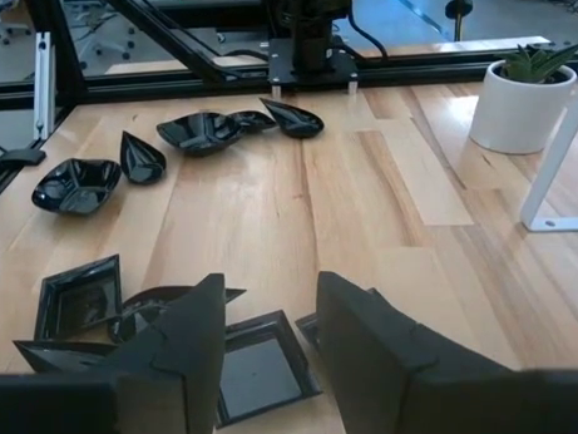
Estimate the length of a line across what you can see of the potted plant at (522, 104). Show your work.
Actual size ≈ 10.2 cm
Edge pixels: (508, 153), (539, 50)
Apparent size = sqrt((539 - 508)^2 + (153 - 50)^2) = 108 px
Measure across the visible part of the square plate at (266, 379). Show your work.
Actual size ≈ 6.0 cm
Edge pixels: (239, 322), (269, 409)
Apparent size = sqrt((269 - 239)^2 + (409 - 322)^2) = 92 px
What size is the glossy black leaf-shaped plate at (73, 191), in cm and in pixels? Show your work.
Actual size ≈ 7.5 cm
Edge pixels: (38, 184), (115, 187)
Apparent size = sqrt((115 - 38)^2 + (187 - 184)^2) = 77 px
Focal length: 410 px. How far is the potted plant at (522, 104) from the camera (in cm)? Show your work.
Distance = focal length * actual size / apparent size = 410 * 10.2 / 108 = 38.7 cm
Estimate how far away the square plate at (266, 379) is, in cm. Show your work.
Distance = focal length * actual size / apparent size = 410 * 6.0 / 92 = 26.7 cm
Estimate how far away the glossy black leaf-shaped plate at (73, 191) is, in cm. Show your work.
Distance = focal length * actual size / apparent size = 410 * 7.5 / 77 = 39.9 cm
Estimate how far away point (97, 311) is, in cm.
29.6
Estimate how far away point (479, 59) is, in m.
0.59
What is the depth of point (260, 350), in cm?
26.2
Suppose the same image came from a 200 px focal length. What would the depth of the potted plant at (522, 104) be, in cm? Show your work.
Distance = focal length * actual size / apparent size = 200 * 10.2 / 108 = 18.9 cm
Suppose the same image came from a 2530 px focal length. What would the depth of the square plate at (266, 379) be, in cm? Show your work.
Distance = focal length * actual size / apparent size = 2530 * 6.0 / 92 = 165.0 cm
